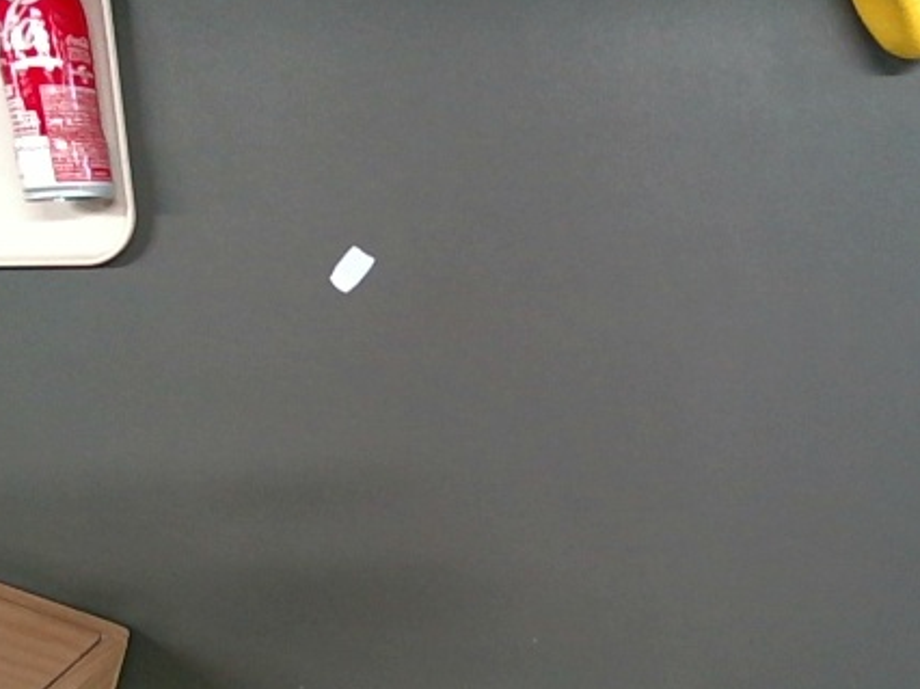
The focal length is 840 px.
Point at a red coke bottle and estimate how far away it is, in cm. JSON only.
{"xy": [37, 14], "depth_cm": 47.8}
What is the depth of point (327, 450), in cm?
57.0
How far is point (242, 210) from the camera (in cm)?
53.5
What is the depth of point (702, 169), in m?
0.52
